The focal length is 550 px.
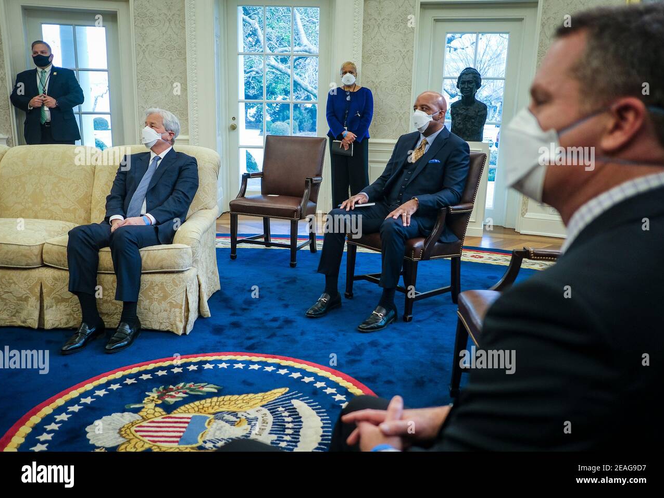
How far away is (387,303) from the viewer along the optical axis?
2946mm

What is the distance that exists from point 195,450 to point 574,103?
1.57m

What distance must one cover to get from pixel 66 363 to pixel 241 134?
13.5ft

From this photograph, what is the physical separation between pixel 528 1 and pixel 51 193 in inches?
181

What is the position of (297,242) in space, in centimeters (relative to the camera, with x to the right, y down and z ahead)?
(-28, -5, 436)

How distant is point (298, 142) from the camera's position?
4.50m

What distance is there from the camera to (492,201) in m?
5.97

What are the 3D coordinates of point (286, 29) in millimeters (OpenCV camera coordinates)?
(-485, -2351, 5861)

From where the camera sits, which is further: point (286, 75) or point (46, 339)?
point (286, 75)

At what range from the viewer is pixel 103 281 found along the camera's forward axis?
9.03ft

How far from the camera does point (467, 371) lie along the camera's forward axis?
7.61 feet

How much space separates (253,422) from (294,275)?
1945 mm

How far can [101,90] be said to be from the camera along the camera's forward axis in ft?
19.3

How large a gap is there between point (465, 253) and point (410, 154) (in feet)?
5.22

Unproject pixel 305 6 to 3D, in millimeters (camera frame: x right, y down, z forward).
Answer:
(-275, -2561, 5782)

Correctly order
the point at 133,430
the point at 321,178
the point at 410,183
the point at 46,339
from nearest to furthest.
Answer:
the point at 133,430, the point at 46,339, the point at 410,183, the point at 321,178

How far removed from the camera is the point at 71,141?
17.3 ft

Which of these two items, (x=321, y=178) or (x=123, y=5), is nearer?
(x=321, y=178)

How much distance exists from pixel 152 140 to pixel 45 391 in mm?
1470

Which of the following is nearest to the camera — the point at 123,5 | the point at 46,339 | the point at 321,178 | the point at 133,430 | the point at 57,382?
the point at 133,430

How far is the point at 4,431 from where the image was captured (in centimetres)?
185

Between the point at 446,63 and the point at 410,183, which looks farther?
the point at 446,63

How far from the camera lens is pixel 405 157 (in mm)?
3297
